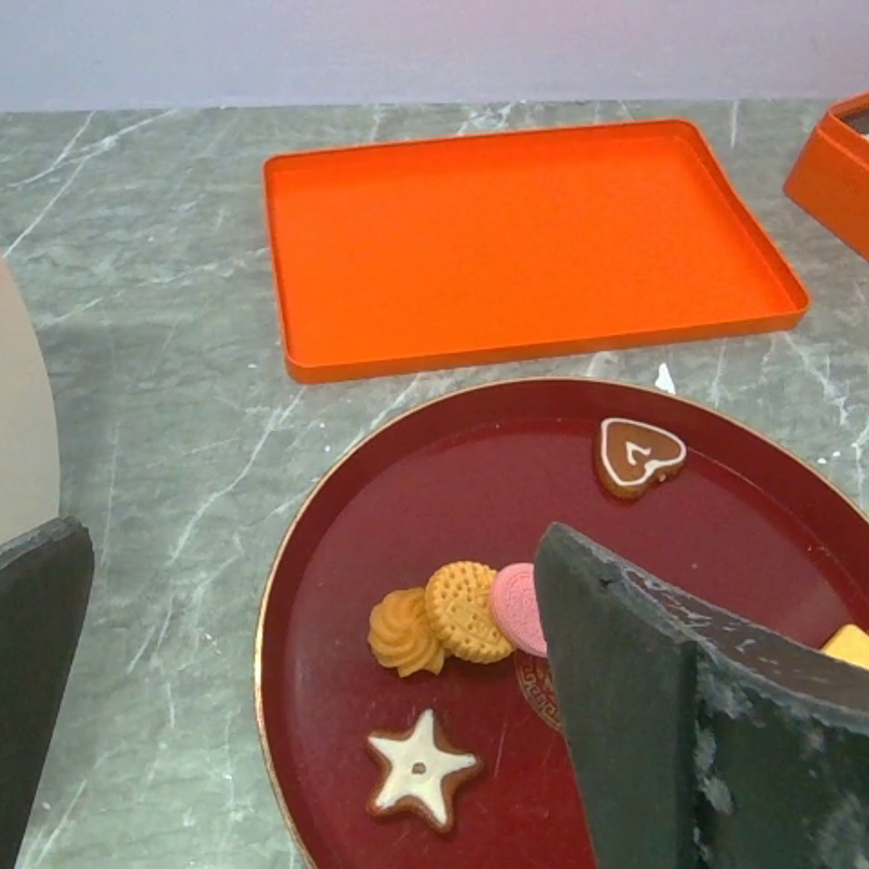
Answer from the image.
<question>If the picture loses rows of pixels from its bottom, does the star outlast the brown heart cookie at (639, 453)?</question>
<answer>No.</answer>
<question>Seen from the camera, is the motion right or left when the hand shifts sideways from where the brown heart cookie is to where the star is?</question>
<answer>Left.</answer>
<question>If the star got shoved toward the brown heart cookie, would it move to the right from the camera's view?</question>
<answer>Yes.</answer>
